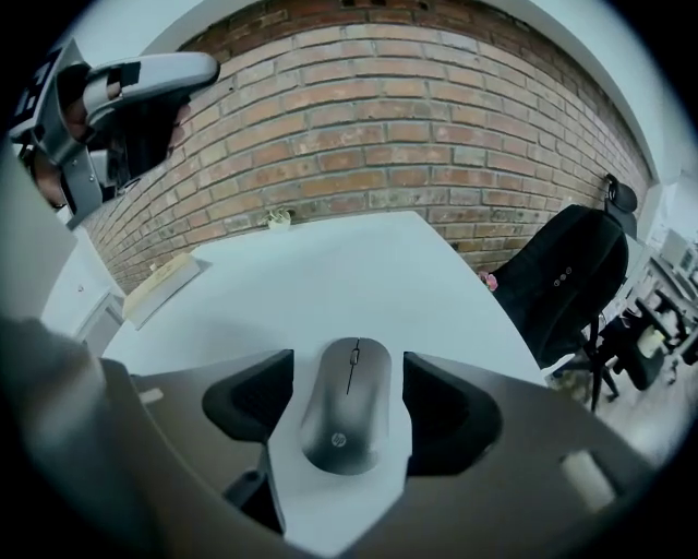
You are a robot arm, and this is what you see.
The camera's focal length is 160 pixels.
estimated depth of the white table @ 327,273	26.6cm
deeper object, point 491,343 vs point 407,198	point 407,198
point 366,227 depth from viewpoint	39.2cm
